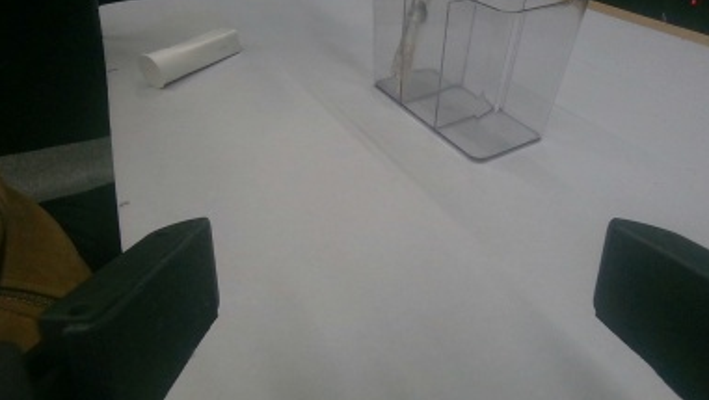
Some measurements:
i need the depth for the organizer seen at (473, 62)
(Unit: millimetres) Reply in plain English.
From the lens, the organizer seen at (473, 62) is about 215 mm away.
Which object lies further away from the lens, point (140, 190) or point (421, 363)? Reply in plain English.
Of the two, point (140, 190) and point (421, 363), the farther is point (140, 190).
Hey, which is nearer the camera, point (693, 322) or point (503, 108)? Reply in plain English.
Comparing point (693, 322) and point (503, 108), the smaller distance from the camera belongs to point (693, 322).
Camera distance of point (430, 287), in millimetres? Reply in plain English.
The range from the camera to point (430, 287) is 177 mm.
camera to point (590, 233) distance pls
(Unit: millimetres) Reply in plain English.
Measured from the camera, point (590, 233) is 200 mm away.
